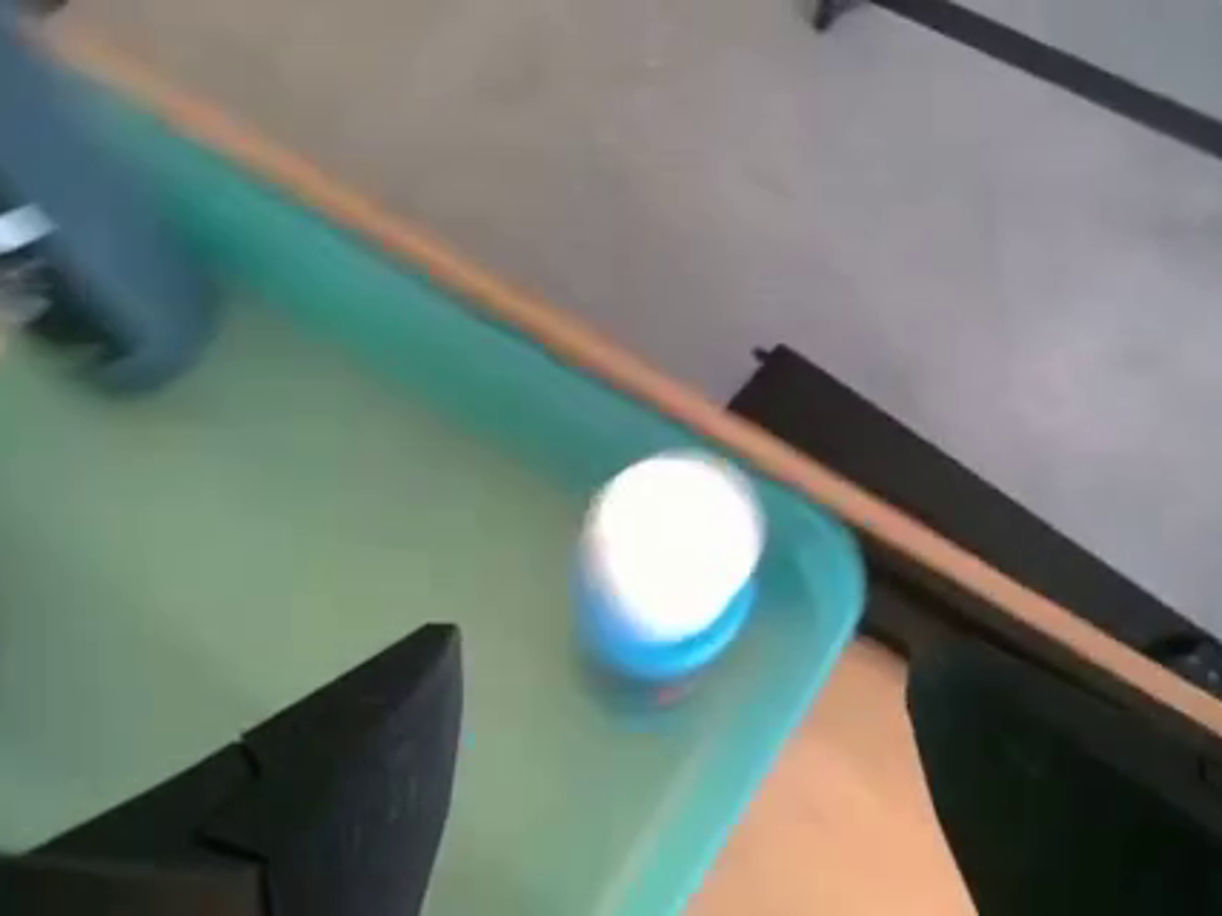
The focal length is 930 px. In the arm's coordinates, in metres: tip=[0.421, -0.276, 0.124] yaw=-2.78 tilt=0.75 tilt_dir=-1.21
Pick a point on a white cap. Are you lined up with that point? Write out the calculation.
White cap: pixel (671, 568)
Spot straight below the gripper: (651, 784)
Error right in the image ≈ 0.000 m
Error up in the image ≈ 0.026 m
Image right, in the arm's axes = (cos(yaw), sin(yaw)) = (cos(-2.78), sin(-2.78)) = (-0.935, -0.354)
Image up, in the arm's axes = (-sin(yaw), cos(yaw)) = (0.354, -0.935)
Move = error right × image right + error up × image up = 0.000 × (-0.935, -0.354) + 0.026 × (0.354, -0.935) = (0.009, -0.024) m
Target = tip + move = (0.421, -0.276) + (0.009, -0.024) = (0.430, -0.300) m
Distance to move = √(0.009² + (-0.024)²) = 0.026 m
Lined up (within 0.02 m)? 0.026 ≥ 0.02, so no
